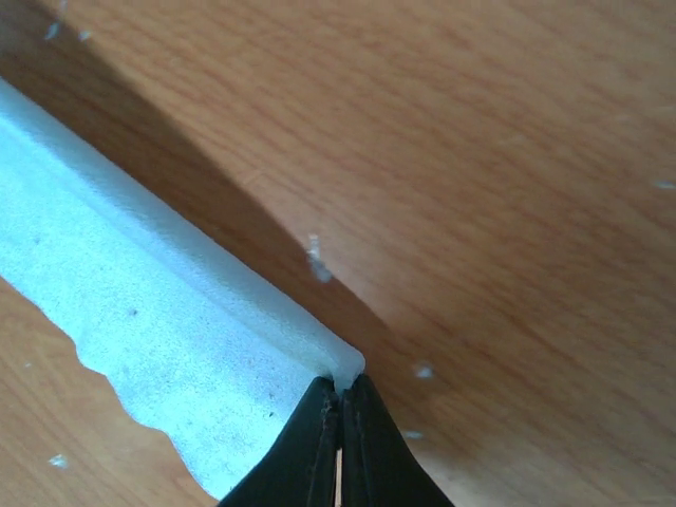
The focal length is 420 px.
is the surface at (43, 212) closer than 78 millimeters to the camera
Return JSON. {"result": false}
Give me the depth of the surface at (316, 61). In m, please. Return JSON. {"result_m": 0.086}
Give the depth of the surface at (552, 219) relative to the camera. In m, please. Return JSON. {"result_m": 0.078}
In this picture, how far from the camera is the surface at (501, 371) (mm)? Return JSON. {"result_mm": 86}
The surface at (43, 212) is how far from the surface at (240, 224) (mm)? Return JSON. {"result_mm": 57}
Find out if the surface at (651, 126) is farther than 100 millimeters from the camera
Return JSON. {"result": false}
